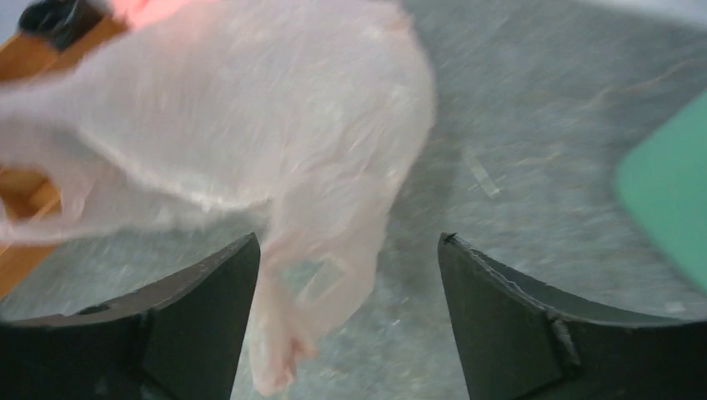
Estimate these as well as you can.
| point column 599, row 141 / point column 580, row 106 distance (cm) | 5.1 |
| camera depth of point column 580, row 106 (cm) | 44.4 |
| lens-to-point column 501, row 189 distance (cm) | 41.4 |
